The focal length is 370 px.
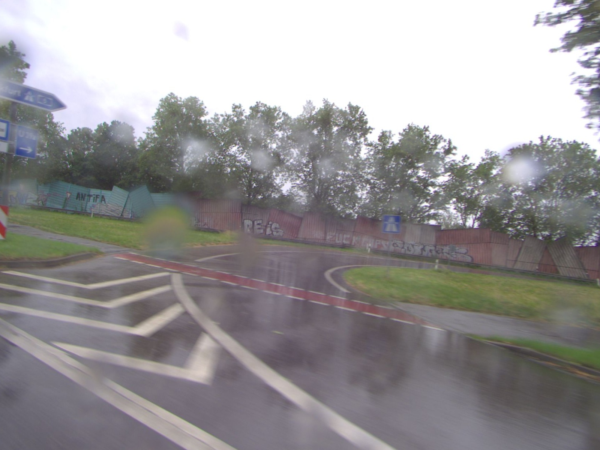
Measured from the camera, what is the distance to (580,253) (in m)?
48.1

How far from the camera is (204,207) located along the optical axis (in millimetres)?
51507

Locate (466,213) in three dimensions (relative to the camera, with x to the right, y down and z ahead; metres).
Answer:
(21.34, -1.36, 48.49)

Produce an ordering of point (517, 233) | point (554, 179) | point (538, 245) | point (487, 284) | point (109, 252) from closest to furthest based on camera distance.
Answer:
point (109, 252)
point (487, 284)
point (554, 179)
point (538, 245)
point (517, 233)

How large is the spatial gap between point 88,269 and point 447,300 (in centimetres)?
1087

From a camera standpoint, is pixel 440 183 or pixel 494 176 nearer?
pixel 494 176

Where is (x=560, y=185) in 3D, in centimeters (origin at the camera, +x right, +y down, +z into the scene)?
(3215, -468, 4731)

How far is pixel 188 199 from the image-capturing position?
170 feet

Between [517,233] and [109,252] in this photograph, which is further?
[517,233]

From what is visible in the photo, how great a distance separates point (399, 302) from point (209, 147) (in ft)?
148

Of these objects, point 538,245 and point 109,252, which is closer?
point 109,252

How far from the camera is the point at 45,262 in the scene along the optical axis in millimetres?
8471

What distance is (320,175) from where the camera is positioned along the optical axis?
4835 centimetres

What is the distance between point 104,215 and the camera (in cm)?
5147

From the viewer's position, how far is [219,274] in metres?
12.3

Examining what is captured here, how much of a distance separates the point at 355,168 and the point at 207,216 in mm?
21146

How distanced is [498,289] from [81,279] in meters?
30.6

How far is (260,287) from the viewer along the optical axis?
422 inches

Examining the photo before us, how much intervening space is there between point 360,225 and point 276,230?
11.3 m

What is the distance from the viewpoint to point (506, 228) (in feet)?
163

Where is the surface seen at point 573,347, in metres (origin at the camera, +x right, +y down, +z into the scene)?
(5.26, 2.27, 7.29)

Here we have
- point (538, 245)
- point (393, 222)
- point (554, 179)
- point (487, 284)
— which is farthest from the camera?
point (538, 245)

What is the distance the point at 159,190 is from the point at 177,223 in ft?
23.1
